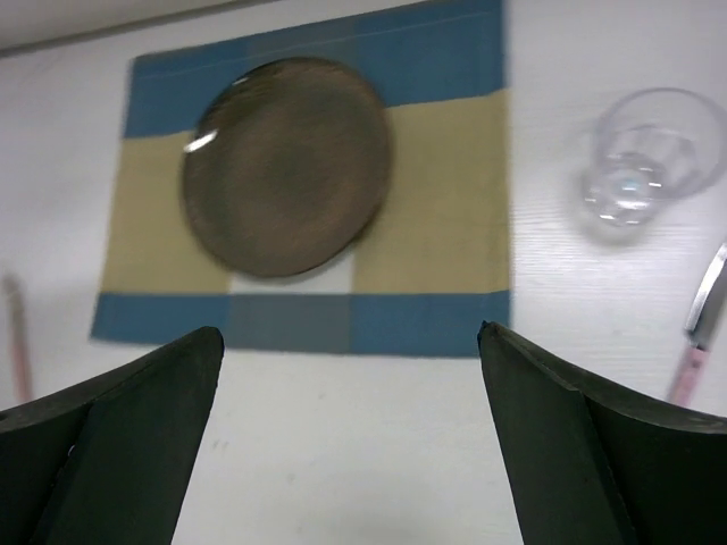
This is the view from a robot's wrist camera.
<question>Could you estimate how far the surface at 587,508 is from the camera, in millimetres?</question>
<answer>77</answer>
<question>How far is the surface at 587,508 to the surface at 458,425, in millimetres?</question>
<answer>332</answer>
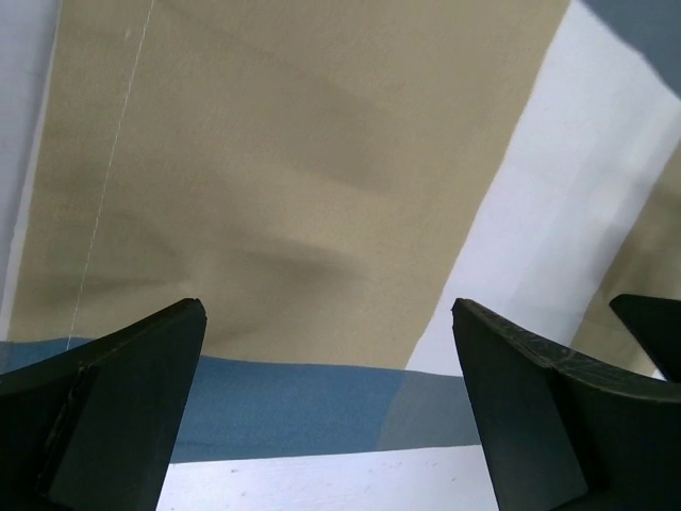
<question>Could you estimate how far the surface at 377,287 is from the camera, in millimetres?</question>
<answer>199</answer>
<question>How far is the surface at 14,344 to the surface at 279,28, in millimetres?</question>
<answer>140</answer>
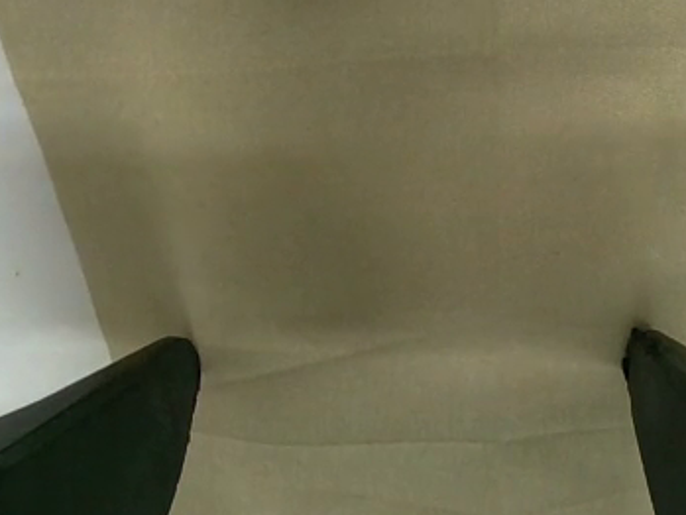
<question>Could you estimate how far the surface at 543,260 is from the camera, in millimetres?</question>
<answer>137</answer>
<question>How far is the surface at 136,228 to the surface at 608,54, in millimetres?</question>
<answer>88</answer>
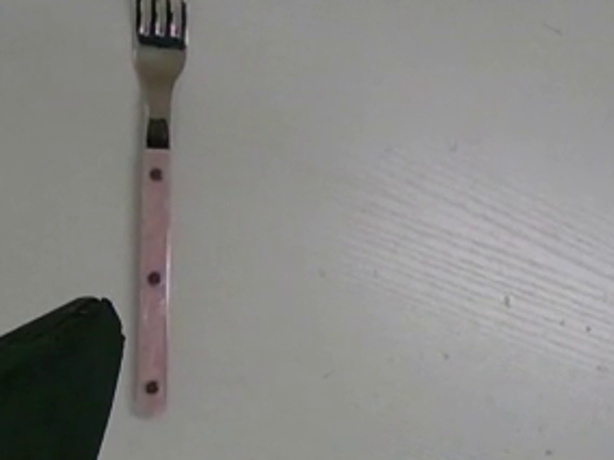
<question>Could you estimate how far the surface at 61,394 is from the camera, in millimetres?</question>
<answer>130</answer>
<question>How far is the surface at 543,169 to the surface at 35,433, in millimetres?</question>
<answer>333</answer>
